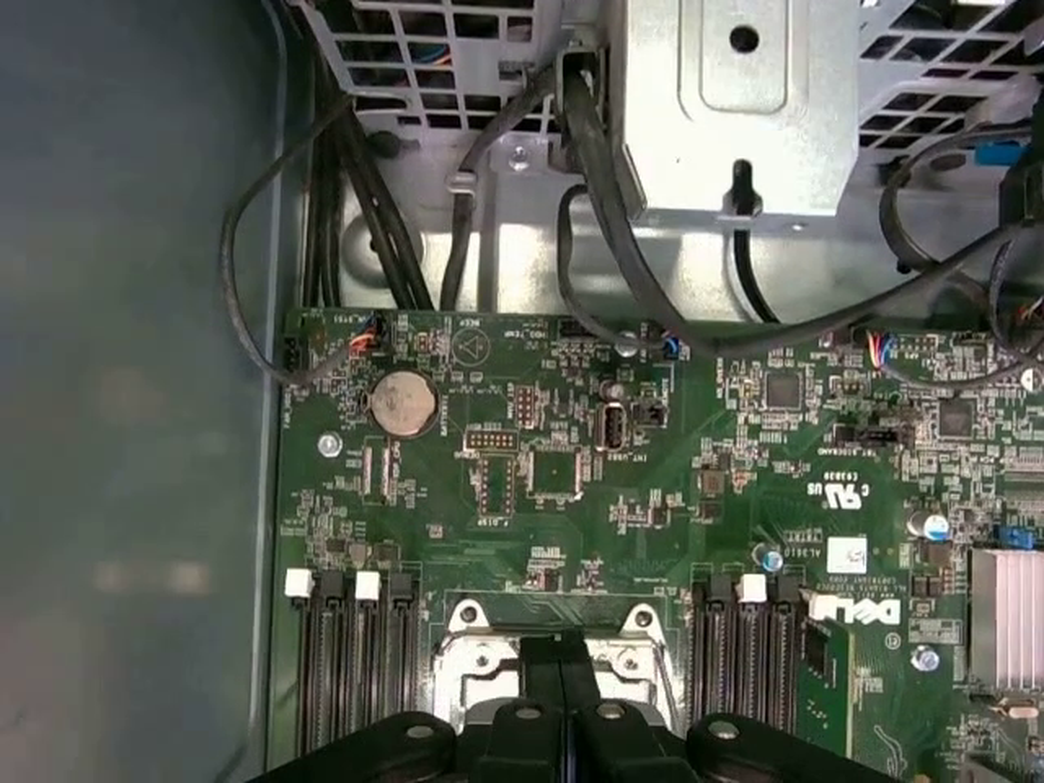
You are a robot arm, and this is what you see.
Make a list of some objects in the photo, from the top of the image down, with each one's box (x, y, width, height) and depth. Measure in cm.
- black cable: [439, 65, 117, 245]; 17.8 cm
- black cable: [563, 75, 450, 282]; 14.2 cm
- black cable: [341, 111, 93, 199]; 21.5 cm
- black cable: [879, 122, 152, 188]; 19.9 cm
- black cable: [343, 144, 73, 166]; 21.9 cm
- black cable: [732, 230, 48, 93]; 21.7 cm
- black cable: [881, 238, 163, 154]; 20.3 cm
- green motherboard: [269, 310, 775, 471]; 20.9 cm
- blue connector: [997, 525, 39, 25]; 20.5 cm
- silver heatsink: [969, 550, 75, 142]; 20.1 cm
- black memory slot: [382, 573, 37, 145]; 20.3 cm
- black memory slot: [705, 574, 32, 139]; 20.4 cm
- black memory slot: [765, 576, 38, 156]; 19.4 cm
- black memory slot: [688, 586, 20, 138]; 20.5 cm
- black memory slot: [349, 600, 31, 131]; 20.3 cm
- black memory slot: [732, 604, 38, 117]; 20.3 cm
- black memory slot: [295, 604, 18, 151]; 19.3 cm

